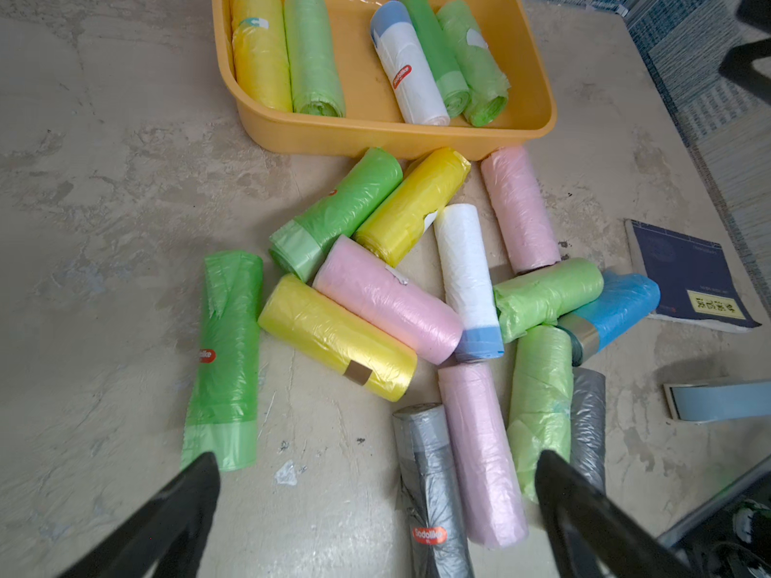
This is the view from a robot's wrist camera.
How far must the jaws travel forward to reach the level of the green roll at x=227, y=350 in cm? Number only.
12

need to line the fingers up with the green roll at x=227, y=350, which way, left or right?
left

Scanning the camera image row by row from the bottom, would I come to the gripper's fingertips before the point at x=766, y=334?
yes

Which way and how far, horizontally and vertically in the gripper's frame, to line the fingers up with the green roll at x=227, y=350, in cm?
left 11; down 5

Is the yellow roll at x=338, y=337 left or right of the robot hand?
left

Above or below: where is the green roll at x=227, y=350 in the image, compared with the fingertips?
above

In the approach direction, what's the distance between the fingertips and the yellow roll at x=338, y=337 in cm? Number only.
14

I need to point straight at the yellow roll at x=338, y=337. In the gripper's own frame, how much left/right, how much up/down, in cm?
left 3; down 6

